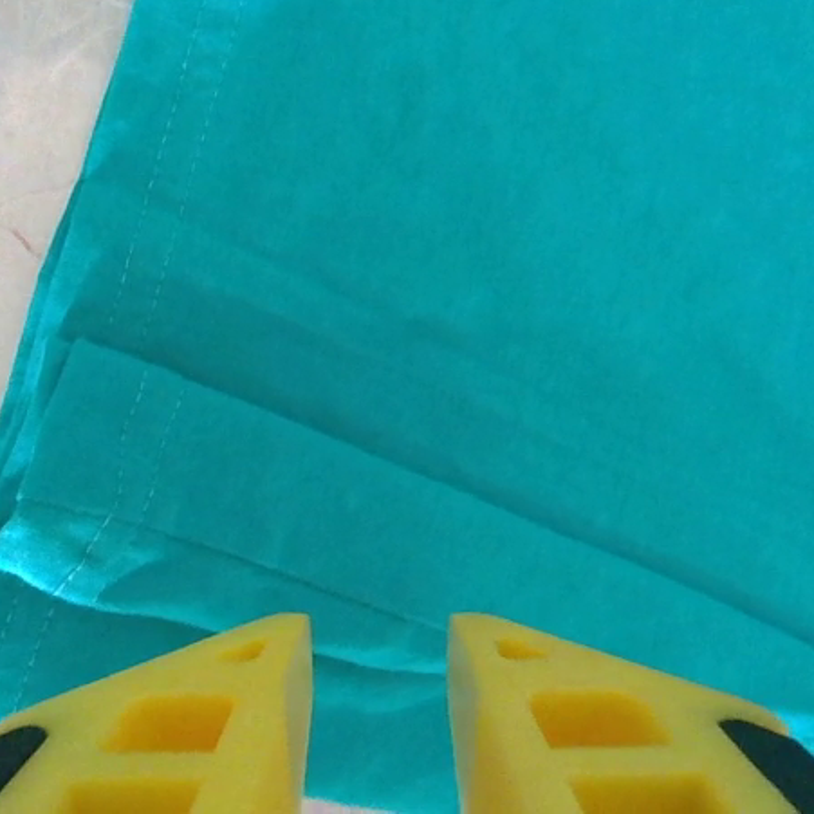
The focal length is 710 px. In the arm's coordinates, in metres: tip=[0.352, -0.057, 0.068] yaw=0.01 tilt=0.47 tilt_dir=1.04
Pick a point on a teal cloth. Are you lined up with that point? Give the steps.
Teal cloth: pixel (511, 282)
Where the gripper would land: (328, 568)
Offset right in the picture ≈ 0.039 m
Offset up in the picture ≈ 0.053 m
Picture right, in the arm's axes = (cos(yaw), sin(yaw)) = (cos(0.01), sin(0.01)) = (1.000, 0.010)
Picture up, in the arm's axes = (-sin(yaw), cos(yaw)) = (-0.010, 1.000)
Move = offset right × picture right + offset up × picture up = 0.039 × (1.000, 0.010) + 0.053 × (-0.010, 1.000) = (0.038, 0.053) m
Goal = tip + move = (0.352, -0.057) + (0.038, 0.053) = (0.390, -0.004) m
Distance to move = √(0.038² + 0.053²) = 0.065 m
Lined up (within 0.02 m)? 0.065 ≥ 0.02, so no
